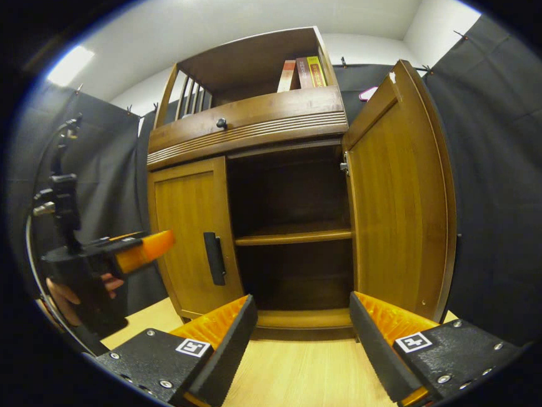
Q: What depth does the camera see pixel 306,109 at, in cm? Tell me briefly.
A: The estimated depth of pixel 306,109 from the camera is 41.5cm.
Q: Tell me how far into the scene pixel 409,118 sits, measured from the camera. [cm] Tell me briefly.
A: From the lens, pixel 409,118 is about 12.5cm away.
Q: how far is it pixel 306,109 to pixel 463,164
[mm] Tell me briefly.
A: Straight-line distance, pixel 306,109 to pixel 463,164: 901mm.
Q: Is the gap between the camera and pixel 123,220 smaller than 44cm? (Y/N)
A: N
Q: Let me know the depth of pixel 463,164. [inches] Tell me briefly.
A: Pixel 463,164 sits 24.8in from the camera.
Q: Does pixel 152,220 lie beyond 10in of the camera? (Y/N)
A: Y
